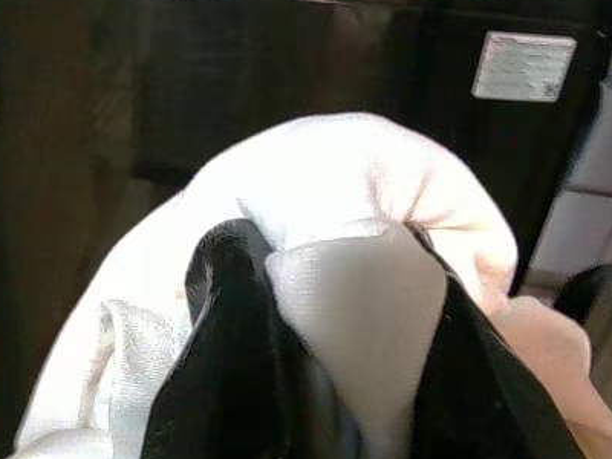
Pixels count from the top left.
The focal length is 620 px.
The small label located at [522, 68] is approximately 5.5 centimetres in width.
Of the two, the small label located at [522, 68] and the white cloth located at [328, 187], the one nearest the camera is the white cloth.
